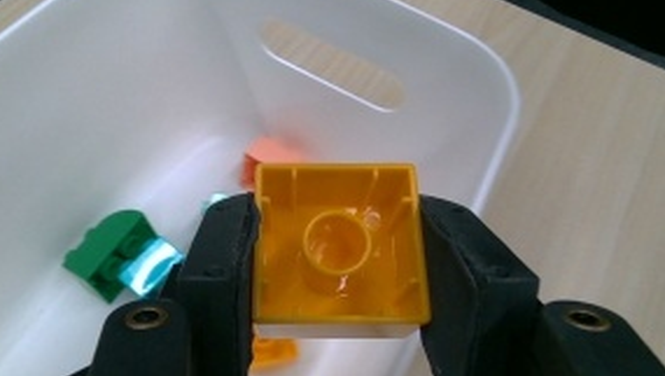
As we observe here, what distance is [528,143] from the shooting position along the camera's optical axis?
38.1cm

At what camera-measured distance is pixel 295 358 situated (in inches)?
10.65

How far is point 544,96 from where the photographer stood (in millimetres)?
407

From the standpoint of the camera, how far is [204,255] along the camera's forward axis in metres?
0.077

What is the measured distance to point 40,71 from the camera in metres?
0.207

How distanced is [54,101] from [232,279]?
194 mm

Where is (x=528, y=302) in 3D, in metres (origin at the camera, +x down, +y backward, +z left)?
(0.016, -0.073, -0.027)

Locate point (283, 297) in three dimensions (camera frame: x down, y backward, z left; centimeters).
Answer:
(2.0, -9.2, 0.9)

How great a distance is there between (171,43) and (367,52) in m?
0.106

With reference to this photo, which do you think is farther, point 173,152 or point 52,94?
point 173,152

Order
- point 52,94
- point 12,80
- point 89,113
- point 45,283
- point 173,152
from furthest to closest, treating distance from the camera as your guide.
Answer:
point 173,152 → point 45,283 → point 89,113 → point 52,94 → point 12,80

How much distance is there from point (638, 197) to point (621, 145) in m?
0.044

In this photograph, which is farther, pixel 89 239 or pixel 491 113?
pixel 89 239

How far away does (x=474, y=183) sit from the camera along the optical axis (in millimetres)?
191

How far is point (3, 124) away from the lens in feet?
0.660

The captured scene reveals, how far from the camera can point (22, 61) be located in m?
0.196

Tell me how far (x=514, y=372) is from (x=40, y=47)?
0.212m

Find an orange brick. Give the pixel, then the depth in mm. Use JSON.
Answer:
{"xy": [339, 251], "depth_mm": 94}
